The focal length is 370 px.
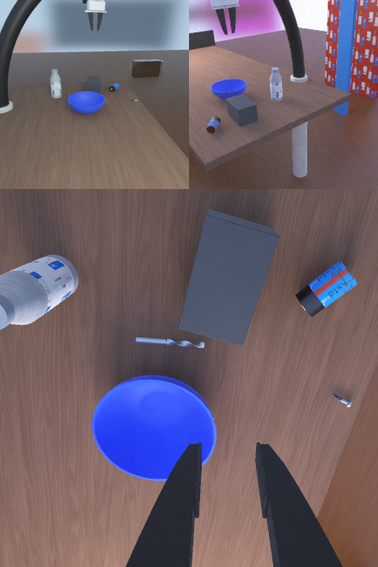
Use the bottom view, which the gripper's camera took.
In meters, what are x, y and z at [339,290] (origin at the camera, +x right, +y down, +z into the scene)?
(0.166, -0.097, 0.394)

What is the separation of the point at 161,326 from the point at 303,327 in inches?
7.02

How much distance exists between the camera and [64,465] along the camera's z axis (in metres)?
0.599

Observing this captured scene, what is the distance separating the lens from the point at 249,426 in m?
0.532

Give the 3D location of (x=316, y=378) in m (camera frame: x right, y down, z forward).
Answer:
(0.171, 0.001, 0.484)

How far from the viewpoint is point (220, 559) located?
2.218 ft

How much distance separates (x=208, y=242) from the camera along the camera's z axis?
1.149 ft

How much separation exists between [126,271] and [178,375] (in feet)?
0.490

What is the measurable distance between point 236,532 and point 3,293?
0.513m

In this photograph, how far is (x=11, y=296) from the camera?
1.125 ft

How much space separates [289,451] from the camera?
0.546 metres

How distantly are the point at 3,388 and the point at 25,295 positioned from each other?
233 millimetres

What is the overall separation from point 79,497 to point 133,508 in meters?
0.089

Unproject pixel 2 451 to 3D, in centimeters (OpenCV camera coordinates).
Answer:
(-28.2, 11.2, 59.7)

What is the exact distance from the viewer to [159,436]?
0.547 m

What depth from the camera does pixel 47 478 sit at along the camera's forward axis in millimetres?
616

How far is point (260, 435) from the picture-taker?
53.7cm
